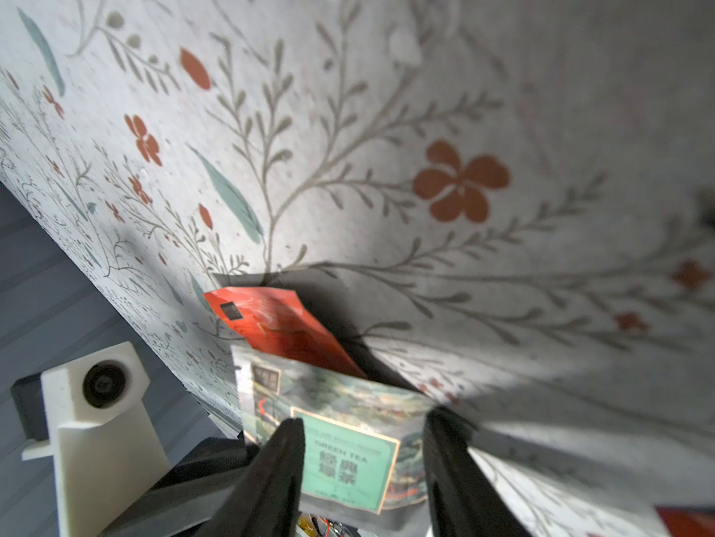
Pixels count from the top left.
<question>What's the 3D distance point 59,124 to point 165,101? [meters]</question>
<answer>0.105 m.</answer>
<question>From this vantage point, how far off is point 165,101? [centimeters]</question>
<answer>8.2 cm.</answer>
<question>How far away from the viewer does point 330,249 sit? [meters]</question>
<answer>0.077 m.</answer>
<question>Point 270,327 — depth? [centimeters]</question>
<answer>10.8 cm.</answer>
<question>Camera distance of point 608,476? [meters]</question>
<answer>0.064 m.</answer>
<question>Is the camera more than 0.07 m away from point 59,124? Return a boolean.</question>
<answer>True</answer>
